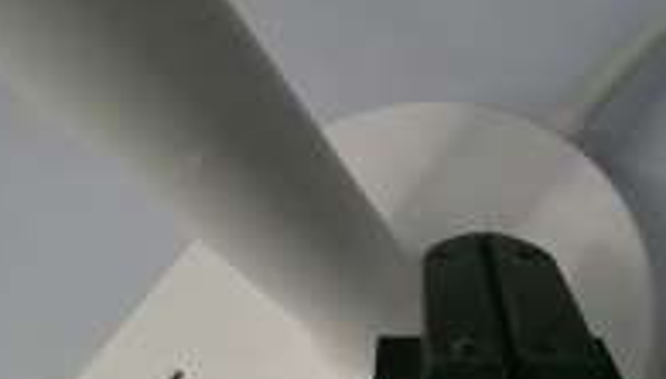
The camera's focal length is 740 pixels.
Please report the distance between the lens and the lamp pole at 107,52.
1: 3.5 cm 2: 6.9 cm
Answer:
2
Find the distance between the surface at 387,121 and the surface at 80,69.
1: 9.8 cm 2: 6.5 cm
Answer:
1
What's the distance to the surface at 80,69 from the camera position?
1: 19.2 cm 2: 7.0 cm 3: 31.9 cm 4: 11.6 cm
Answer:
2
How far is the surface at 387,121 from where the picture was taken?
1: 31.9 cm 2: 16.1 cm
Answer:
2
Which of the surface at 230,83 or the surface at 479,25 is the shorter distance from the camera?
1: the surface at 230,83 2: the surface at 479,25
Answer:
1
